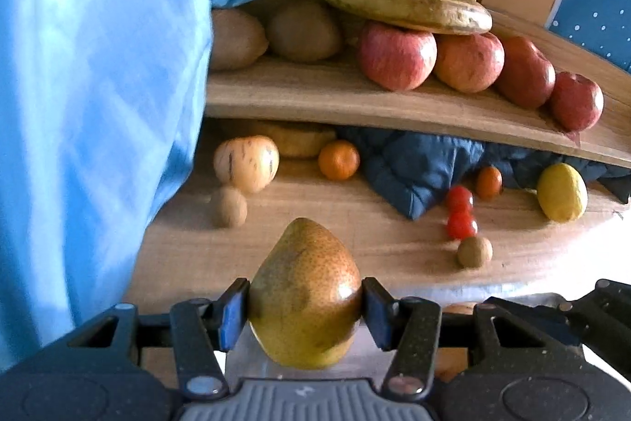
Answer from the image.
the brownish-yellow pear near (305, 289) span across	4.4 centimetres
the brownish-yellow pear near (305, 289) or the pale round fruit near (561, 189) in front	the brownish-yellow pear
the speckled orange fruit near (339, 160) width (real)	3.3 centimetres
